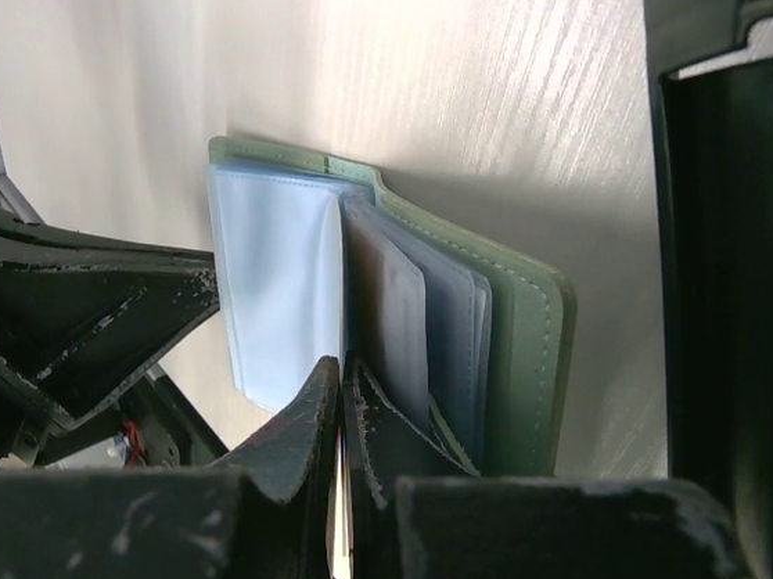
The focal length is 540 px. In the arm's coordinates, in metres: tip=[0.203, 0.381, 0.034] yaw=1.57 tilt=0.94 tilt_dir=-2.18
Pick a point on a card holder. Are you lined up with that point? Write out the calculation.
Card holder: at (531, 306)
Where the gripper would land if lowered straight down: (400, 338)
Gap right in the picture ~ 0.047 m
Gap up in the picture ~ 0.030 m
Picture right, in the arm's axes = (cos(yaw), sin(yaw)) = (cos(1.57), sin(1.57)) = (0.001, 1.000)
Picture up, in the arm's axes = (-sin(yaw), cos(yaw)) = (-1.000, 0.001)
Move = gap right * picture right + gap up * picture up = 0.047 * (0.001, 1.000) + 0.030 * (-1.000, 0.001) = (-0.030, 0.047) m
Goal = tip + move = (0.203, 0.381) + (-0.030, 0.047) = (0.173, 0.428) m
Length of the move = sqrt((-0.030)**2 + 0.047**2) = 0.056 m
Lined up (within 0.02 m)? 0.056 >= 0.02, so no
